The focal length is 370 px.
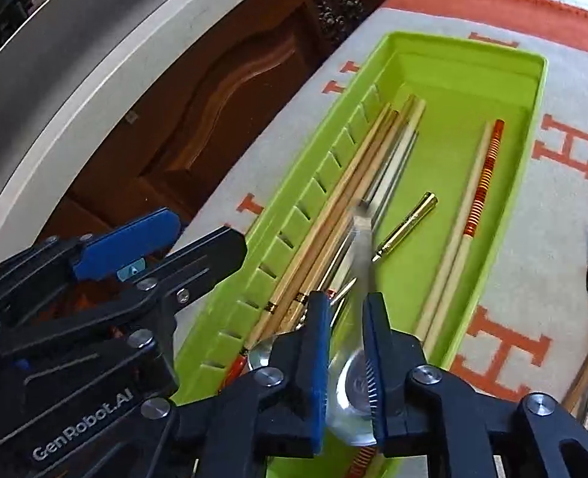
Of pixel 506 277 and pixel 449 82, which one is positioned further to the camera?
pixel 449 82

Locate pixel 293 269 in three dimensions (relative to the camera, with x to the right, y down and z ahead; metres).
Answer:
(0.000, 0.018, 0.219)

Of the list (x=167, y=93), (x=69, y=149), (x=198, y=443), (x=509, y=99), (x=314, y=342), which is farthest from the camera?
(x=167, y=93)

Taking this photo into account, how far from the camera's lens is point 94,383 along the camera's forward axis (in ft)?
0.256

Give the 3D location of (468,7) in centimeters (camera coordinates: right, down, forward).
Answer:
(16.8, -23.2, 28.4)

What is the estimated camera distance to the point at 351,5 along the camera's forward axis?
1.530 feet

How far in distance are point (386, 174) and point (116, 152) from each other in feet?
0.828

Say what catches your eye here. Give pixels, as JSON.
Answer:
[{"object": "tray", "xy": [537, 84]}, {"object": "large metal spoon", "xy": [354, 379]}]

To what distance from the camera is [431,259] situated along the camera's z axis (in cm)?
19.5

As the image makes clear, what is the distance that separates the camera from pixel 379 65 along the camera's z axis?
0.232 metres

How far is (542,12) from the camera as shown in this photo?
24.7 centimetres

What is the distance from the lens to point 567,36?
224 millimetres

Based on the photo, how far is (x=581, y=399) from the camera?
0.128 meters

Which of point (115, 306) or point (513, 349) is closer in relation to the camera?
point (115, 306)

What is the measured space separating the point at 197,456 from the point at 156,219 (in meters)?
0.124

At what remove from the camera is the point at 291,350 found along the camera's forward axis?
97mm

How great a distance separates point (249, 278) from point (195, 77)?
256mm

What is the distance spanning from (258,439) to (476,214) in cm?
17.8
